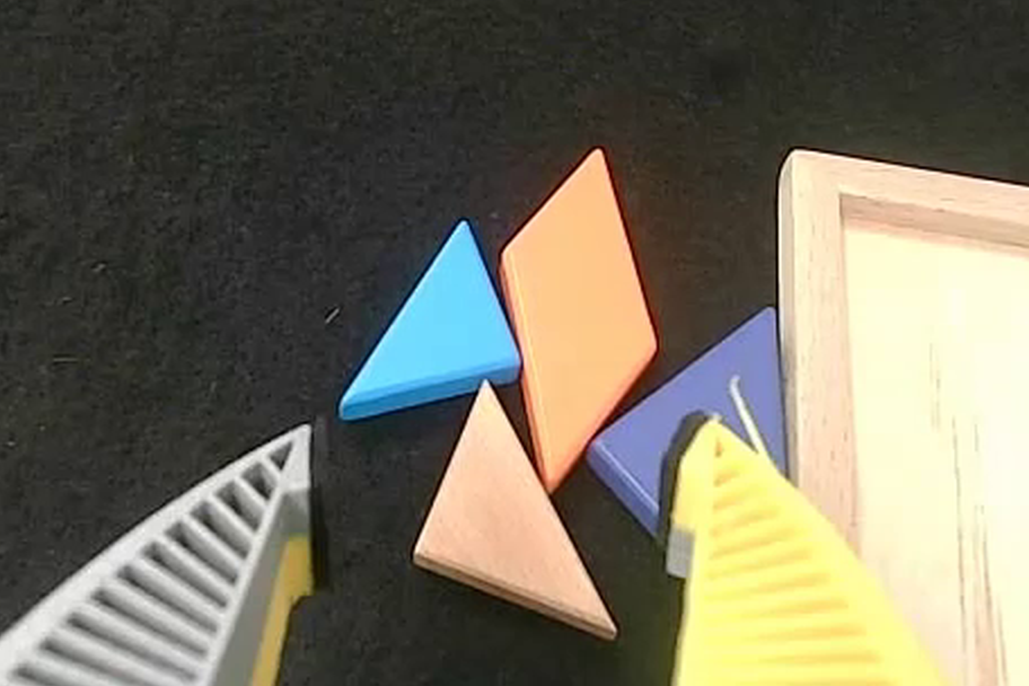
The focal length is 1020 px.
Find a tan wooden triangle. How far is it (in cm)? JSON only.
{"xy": [506, 522], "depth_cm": 17.2}
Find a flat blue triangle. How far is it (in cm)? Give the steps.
Position in the image: (441, 339)
Endpoints: (395, 314), (498, 383)
Span in pixels = √((498 − 395)² + (383 − 314)²) = 124 px
True span ≈ 2.3 cm
Distance from the camera = focal length × true span / span in pixels = 1020 × 2.3 / 124 = 18.9 cm
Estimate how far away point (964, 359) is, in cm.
19.5
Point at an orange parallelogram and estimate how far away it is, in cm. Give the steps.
Position in the image: (578, 310)
Endpoints: (514, 331), (647, 306)
Span in pixels = √((647 − 514)² + (331 − 306)²) = 135 px
True span ≈ 2.6 cm
Distance from the camera = focal length × true span / span in pixels = 1020 × 2.6 / 135 = 19.6 cm
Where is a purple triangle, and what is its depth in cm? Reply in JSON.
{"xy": [691, 387], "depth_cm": 18.5}
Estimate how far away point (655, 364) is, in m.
0.197
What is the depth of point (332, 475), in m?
0.184
